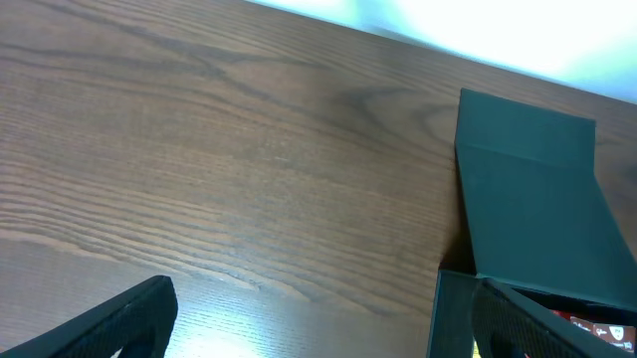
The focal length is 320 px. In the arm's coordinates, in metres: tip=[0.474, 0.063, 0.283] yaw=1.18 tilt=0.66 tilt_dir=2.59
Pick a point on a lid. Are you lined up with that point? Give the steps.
Lid: at (547, 242)
Where the gripper would land, going straight down: (288, 254)
Gap right in the picture ≈ 0.283 m
Gap up in the picture ≈ 0.016 m
Picture right, in the arm's axes = (cos(yaw), sin(yaw)) = (cos(1.18), sin(1.18)) = (0.381, 0.925)
Picture up, in the arm's axes = (-sin(yaw), cos(yaw)) = (-0.925, 0.381)
Move = gap right × picture right + gap up × picture up = 0.283 × (0.381, 0.925) + 0.016 × (-0.925, 0.381) = (0.093, 0.268) m
Target = tip + move = (0.474, 0.063) + (0.093, 0.268) = (0.567, 0.331) m
Distance to move = √(0.093² + 0.268²) = 0.284 m
Lined up (within 0.02 m)? 0.284 ≥ 0.02, so no
